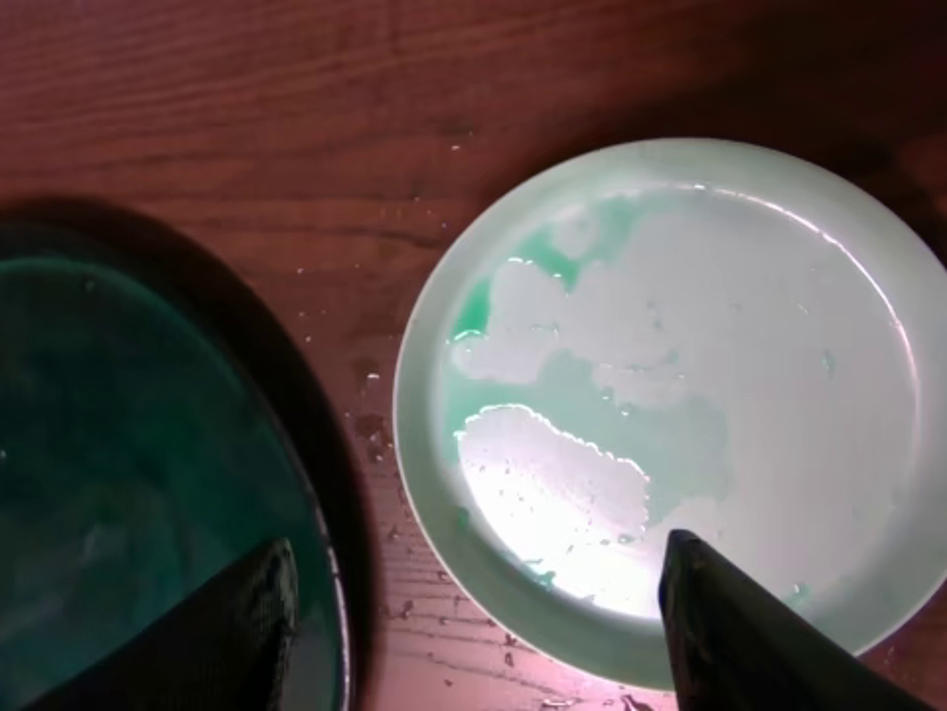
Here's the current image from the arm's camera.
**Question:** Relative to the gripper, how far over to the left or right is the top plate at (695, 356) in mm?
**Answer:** Right by 78 mm

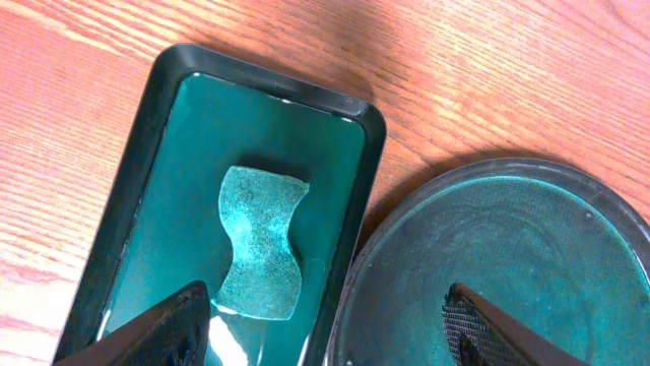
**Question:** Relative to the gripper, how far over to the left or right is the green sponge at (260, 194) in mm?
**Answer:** Left by 51 mm

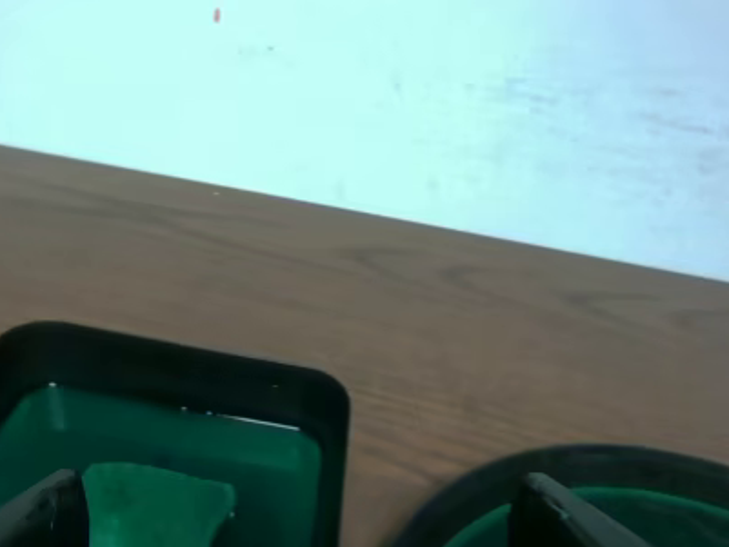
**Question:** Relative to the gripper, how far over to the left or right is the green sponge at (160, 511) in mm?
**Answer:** Left by 57 mm

